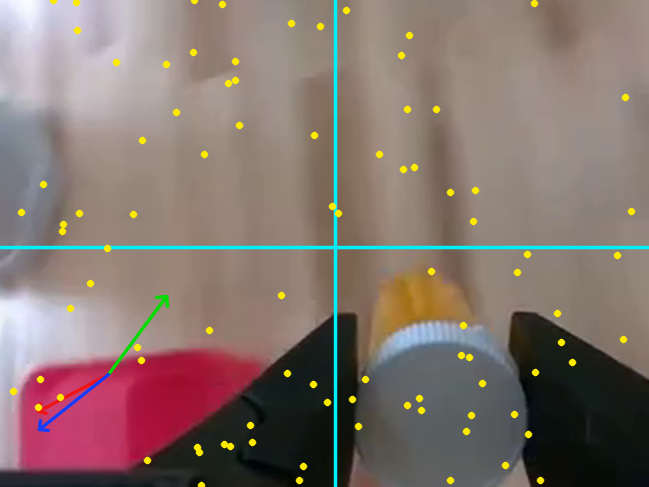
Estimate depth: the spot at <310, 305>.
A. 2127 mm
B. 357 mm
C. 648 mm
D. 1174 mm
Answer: B. 357 mm
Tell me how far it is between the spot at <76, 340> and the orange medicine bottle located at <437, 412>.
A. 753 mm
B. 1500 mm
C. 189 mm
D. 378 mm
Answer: D. 378 mm
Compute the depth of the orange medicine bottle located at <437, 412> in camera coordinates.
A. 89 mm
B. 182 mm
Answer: A. 89 mm
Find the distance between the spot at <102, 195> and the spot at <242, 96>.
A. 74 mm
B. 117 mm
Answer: B. 117 mm
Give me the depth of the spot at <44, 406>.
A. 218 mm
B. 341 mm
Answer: B. 341 mm
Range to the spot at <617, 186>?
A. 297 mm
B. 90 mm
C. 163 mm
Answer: A. 297 mm
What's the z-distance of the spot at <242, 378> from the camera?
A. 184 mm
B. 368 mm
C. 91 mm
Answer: B. 368 mm
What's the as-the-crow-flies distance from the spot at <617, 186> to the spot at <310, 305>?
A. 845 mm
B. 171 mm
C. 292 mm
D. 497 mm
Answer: B. 171 mm
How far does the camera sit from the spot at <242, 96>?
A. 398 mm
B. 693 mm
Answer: A. 398 mm
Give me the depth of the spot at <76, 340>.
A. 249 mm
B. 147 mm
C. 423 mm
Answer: C. 423 mm
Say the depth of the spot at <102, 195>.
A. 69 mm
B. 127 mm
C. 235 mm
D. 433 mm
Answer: D. 433 mm
